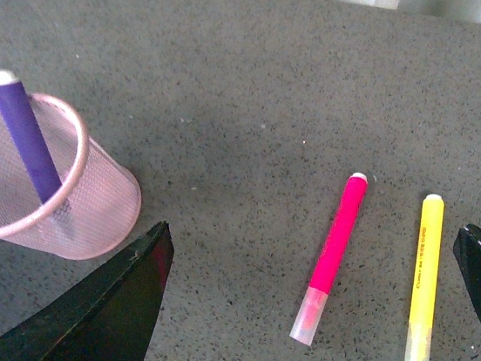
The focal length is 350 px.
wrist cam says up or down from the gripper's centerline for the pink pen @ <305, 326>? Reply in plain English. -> Pointing the TCP at the pink pen @ <305, 326> means moving it in the image down.
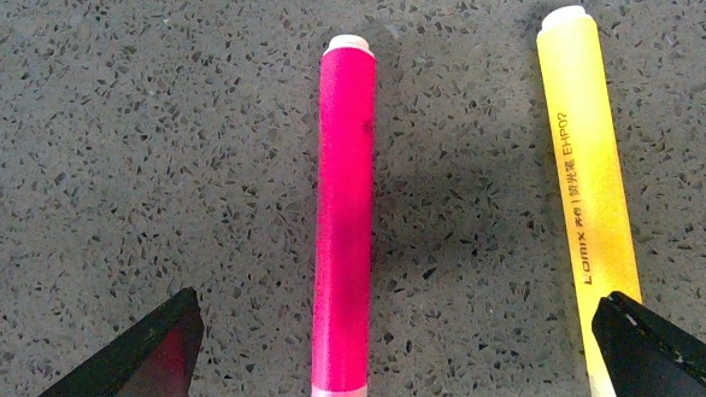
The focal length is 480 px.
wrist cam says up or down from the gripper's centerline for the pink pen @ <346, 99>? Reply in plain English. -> Pointing the TCP at the pink pen @ <346, 99> means moving it in the image up.
